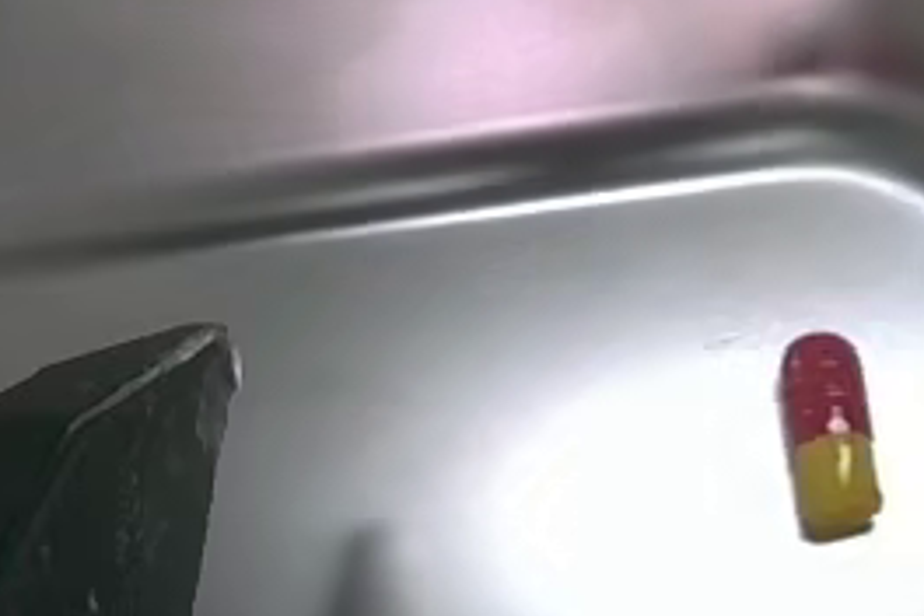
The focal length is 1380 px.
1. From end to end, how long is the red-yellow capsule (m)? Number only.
0.019
